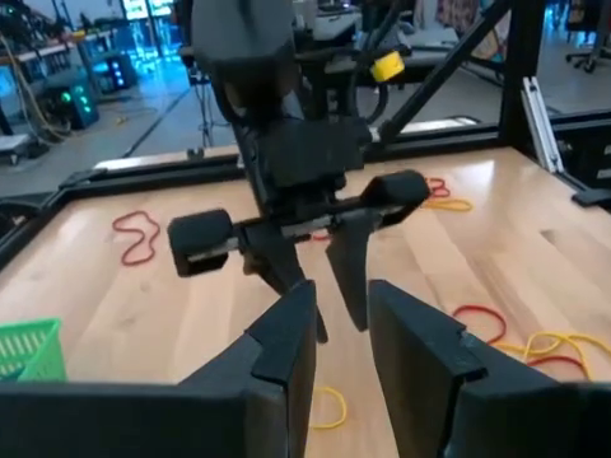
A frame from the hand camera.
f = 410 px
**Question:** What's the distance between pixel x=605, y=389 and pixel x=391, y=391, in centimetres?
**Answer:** ~5.9cm.

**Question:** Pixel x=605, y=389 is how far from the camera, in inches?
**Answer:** ~1.4in.

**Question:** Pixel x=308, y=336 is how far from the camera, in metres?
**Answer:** ~0.077m.

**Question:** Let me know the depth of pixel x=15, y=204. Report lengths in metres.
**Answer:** ~0.590m.

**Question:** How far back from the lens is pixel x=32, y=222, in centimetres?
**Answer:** ~57.8cm.

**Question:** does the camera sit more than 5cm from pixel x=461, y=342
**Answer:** Yes.

